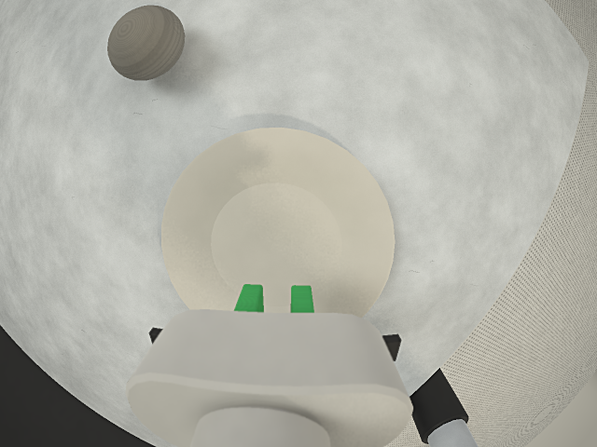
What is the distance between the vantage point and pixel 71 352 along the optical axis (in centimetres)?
27.2

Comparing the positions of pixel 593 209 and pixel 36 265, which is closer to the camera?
pixel 36 265

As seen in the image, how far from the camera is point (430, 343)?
0.258 m

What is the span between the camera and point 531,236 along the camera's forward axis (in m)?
0.227

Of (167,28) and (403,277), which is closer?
(167,28)

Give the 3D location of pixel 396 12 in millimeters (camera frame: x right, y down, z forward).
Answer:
(90, -193, 173)

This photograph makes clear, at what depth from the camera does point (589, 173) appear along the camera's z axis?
0.794 metres

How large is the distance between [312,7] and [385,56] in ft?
0.255

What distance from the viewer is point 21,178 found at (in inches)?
8.03

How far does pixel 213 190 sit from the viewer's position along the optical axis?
0.204m

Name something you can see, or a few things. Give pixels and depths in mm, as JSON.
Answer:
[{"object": "plate", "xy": [278, 224], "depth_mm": 218}, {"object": "ball", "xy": [145, 43], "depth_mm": 130}]

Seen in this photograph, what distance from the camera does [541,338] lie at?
105.5 cm

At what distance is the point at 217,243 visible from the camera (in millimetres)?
221

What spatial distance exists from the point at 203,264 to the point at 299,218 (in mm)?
95

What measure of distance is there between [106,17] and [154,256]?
271mm

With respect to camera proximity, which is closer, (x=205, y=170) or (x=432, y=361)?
(x=205, y=170)

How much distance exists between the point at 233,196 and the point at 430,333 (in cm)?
25.6

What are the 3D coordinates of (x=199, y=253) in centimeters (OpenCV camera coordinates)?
(-8.8, 2.7, 21.9)
